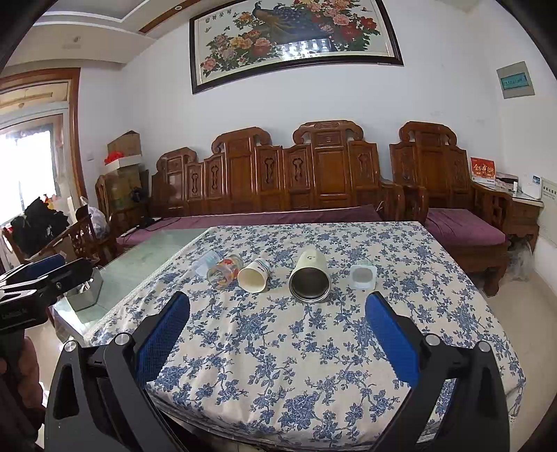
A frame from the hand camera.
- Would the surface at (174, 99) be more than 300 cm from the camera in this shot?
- no
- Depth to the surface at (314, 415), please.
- The surface at (314, 415) sits about 0.214 m away.
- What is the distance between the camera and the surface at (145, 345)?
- Around 0.066 m.
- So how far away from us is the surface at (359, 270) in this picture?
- Estimated at 0.461 m.
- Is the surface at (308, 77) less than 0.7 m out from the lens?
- no
